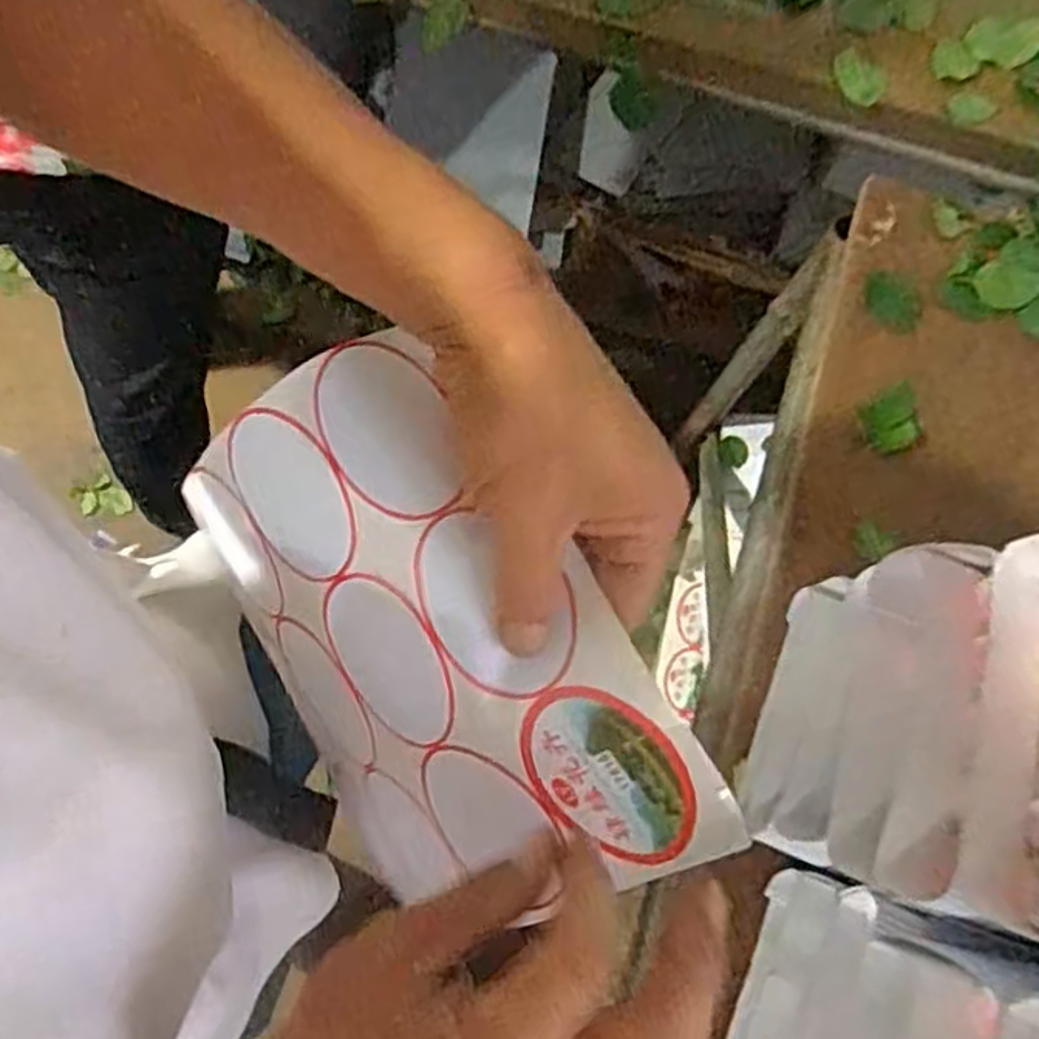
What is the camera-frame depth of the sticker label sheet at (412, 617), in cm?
37.3
